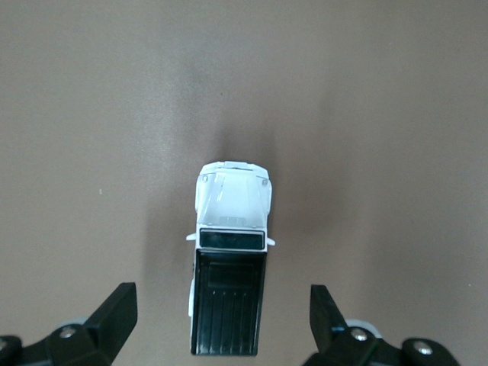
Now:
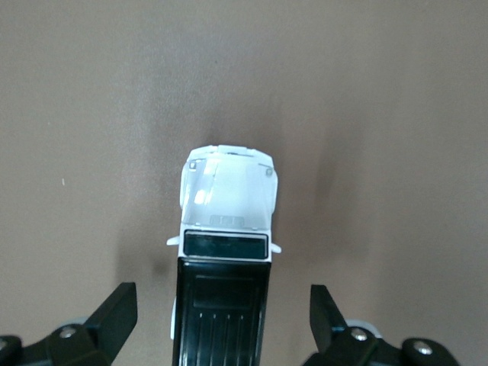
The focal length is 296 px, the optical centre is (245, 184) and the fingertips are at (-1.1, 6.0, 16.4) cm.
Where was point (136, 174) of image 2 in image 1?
[158, 185]
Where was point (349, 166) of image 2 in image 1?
[334, 173]
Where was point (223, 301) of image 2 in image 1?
[230, 281]
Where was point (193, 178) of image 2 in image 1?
[205, 188]
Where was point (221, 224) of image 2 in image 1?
[228, 223]
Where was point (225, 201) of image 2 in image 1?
[230, 206]
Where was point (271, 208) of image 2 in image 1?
[266, 210]
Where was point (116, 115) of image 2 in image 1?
[142, 138]
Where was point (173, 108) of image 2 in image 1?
[187, 131]
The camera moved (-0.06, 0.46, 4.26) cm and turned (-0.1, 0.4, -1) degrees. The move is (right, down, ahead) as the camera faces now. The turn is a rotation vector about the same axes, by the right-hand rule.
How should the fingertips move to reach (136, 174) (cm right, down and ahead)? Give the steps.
Match in image 1: (158, 185)
Lens distortion: small
Without the rotation = (158, 185) rotated by (0.1, -0.4, 1) degrees = (156, 183)
Disparity in x = 156 − 136 = 20 px
Pixels from centre = 156 − 245 = -89 px
Depth = (focal length × move right − pixels from centre × move ahead) ÷ disparity = (296 × (-0.06) − (-89) × 4.26) ÷ 20 = (-17.76 − (-379.14)) ÷ 20 = 361.38 ÷ 20 = 18.1 cm
Right of the camera = (x − centre x) × depth ÷ focal length = (136 − 245) × 18.1 ÷ 296 = -6.7 cm
Down from the camera = (y − centre y) × depth ÷ focal length = (174 − 184) × 18.1 ÷ 296 = -0.6 cm
Offset = (right, down, depth) − fingertips = (-6.7, -0.6, 18.1) − (-1.1, 6.0, 16.4) = (-5.6, -6.6, 1.7) cm
Between the fingers? no
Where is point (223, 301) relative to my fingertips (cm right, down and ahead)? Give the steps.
Match in image 1: (230, 281)
Lens distortion: small
Without the rotation = (230, 281) rotated by (0.1, -0.4, 1) degrees = (226, 280)
Disparity in y = 280 − 301 = -21 px
Pixels from centre = 280 − 184 = 96 px
Depth = (focal length × move down − pixels from centre × move ahead) ÷ disparity = (296 × 0.46 − 96 × 4.26) ÷ (-21) = (136.16 − 408.96) ÷ (-21) = -272.8 ÷ (-21) = 13.0 cm
Right of the camera = (x − centre x) × depth ÷ focal length = (223 − 245) × 13.0 ÷ 296 = -1.0 cm
Down from the camera = (y − centre y) × depth ÷ focal length = (301 − 184) × 13.0 ÷ 296 = 5.1 cm
Offset = (right, down, depth) − fingertips = (-1.0, 5.1, 13.0) − (-1.1, 6.0, 16.4) = (0.1, -0.9, -3.4) cm
Between the fingers? maybe
